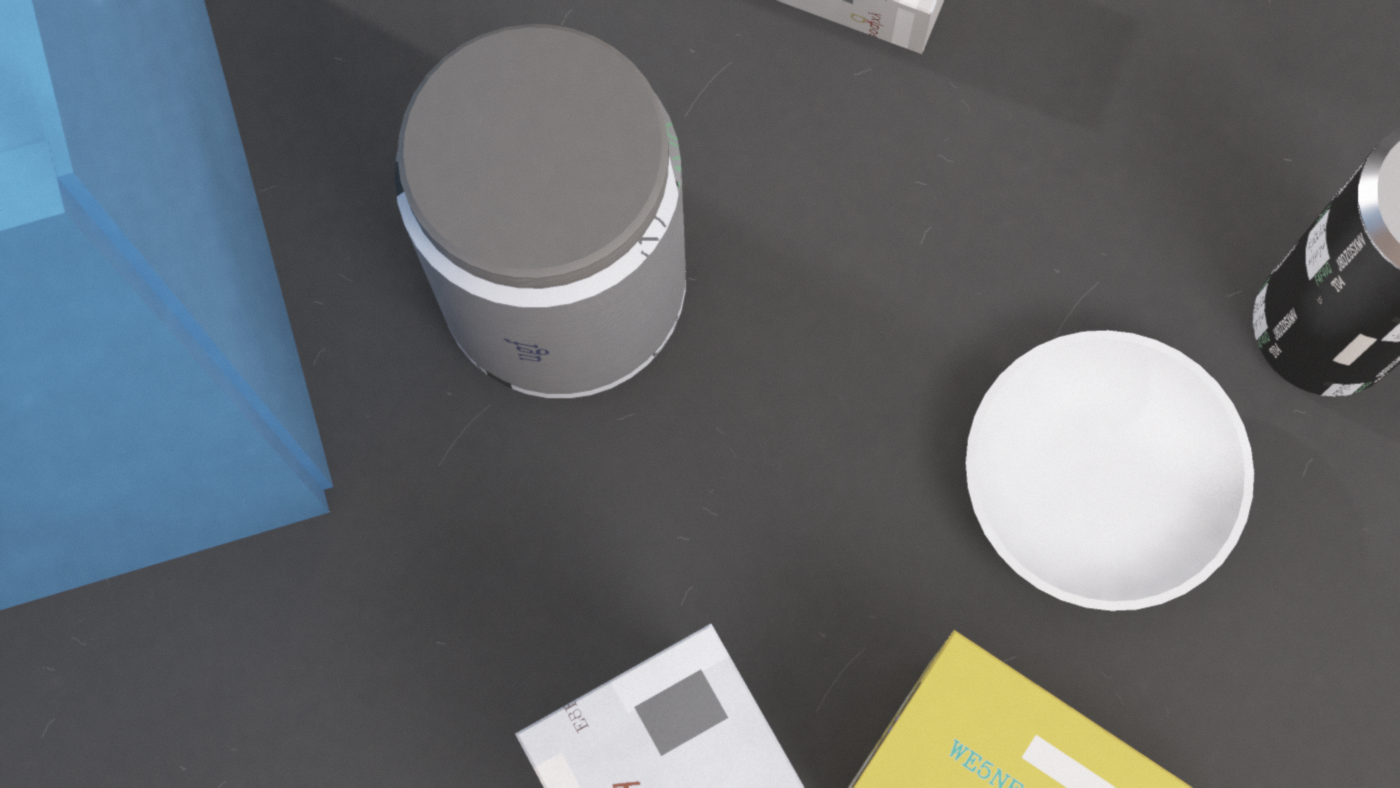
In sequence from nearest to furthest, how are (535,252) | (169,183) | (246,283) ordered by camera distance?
(169,183) → (535,252) → (246,283)

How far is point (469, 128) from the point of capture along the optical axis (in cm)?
62.0

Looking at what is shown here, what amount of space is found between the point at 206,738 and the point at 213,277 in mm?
192

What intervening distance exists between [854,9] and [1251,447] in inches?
8.32

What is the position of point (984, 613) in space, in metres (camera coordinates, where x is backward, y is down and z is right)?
(-0.715, 0.076, 0.098)

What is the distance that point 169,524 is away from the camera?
0.679m

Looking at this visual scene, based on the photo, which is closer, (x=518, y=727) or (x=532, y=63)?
(x=532, y=63)

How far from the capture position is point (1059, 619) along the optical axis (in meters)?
0.714

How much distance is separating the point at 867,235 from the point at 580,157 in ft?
0.542

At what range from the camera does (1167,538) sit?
71.6 cm

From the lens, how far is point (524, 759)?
0.703m

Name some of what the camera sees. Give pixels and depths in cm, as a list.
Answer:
- jar (546, 208): 61.3 cm

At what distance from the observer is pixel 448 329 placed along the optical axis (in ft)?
2.437

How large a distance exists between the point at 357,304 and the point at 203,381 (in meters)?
0.192

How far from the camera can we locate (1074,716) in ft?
2.056

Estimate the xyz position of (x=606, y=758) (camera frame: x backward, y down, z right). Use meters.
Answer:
(-0.570, 0.100, -0.026)

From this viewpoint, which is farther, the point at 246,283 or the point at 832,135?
the point at 832,135

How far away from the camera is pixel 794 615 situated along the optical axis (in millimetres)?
715
